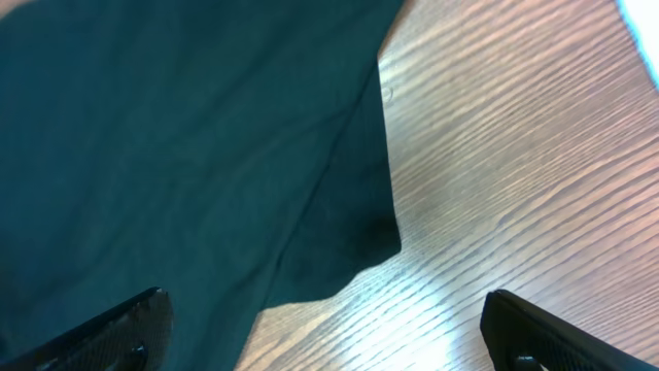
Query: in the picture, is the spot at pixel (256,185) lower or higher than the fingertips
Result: higher
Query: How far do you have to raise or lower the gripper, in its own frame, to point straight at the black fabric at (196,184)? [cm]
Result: 5.7 down
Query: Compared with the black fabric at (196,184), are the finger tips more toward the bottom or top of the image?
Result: bottom
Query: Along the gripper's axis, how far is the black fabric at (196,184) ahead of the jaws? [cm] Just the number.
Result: 20.7
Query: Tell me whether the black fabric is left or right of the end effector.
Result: left
